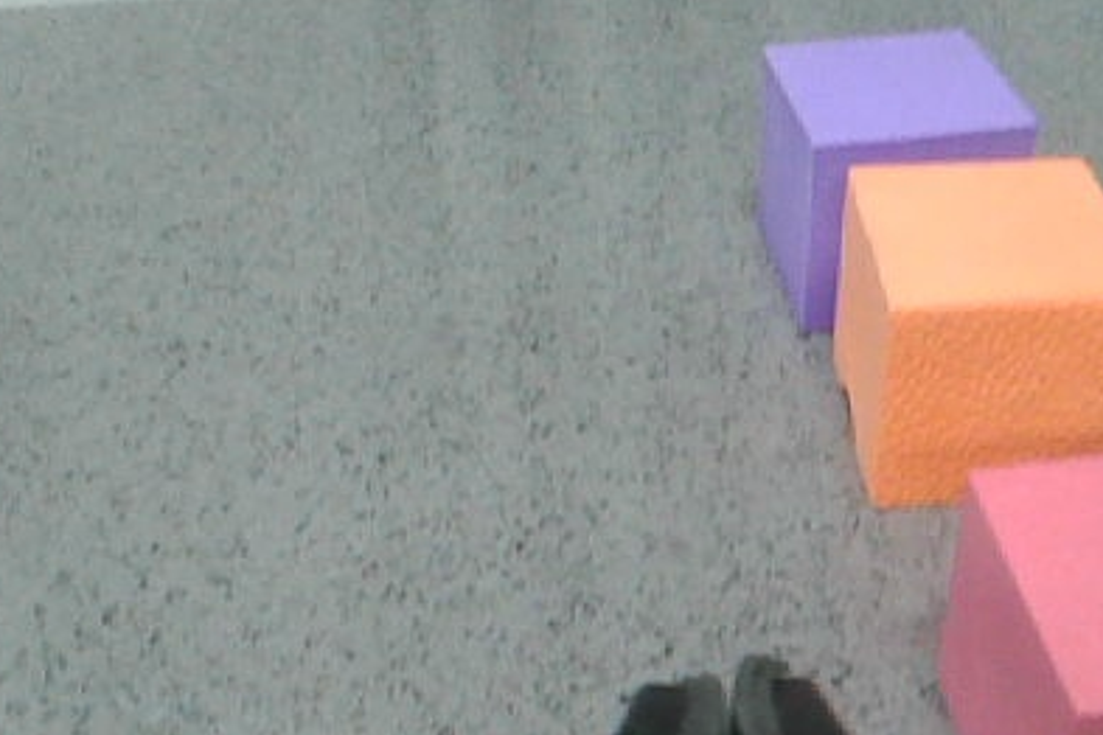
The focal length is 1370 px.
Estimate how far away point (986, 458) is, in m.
0.324
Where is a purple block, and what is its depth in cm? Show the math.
Location: (854, 99)
Opposite edges: (761, 221), (970, 38)
Span in the image = √((970 − 761)² + (221 − 38)²) = 278 px
Real span ≈ 7.9 cm
Depth = focal length × real span / span in the image = 1370 × 7.9 / 278 = 38.9 cm
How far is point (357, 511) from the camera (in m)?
0.331
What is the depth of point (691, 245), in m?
0.423
